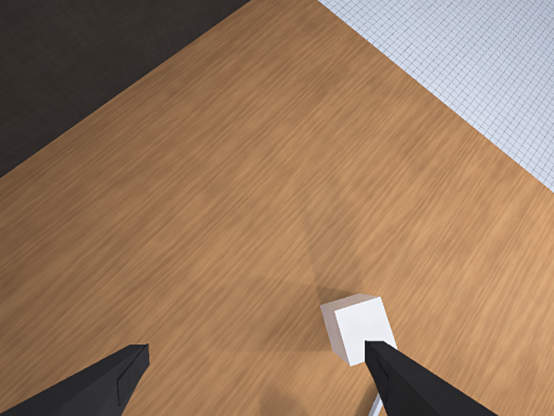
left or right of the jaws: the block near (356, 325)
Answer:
Looks like right.
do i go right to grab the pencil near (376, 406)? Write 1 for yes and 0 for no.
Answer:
1
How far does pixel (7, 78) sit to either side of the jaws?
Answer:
Looks like 11 in left.
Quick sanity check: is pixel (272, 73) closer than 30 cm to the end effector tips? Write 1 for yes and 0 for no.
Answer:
0
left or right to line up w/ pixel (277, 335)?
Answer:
Pixel (277, 335)? right.
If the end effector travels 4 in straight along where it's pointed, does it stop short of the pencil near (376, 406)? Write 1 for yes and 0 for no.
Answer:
1
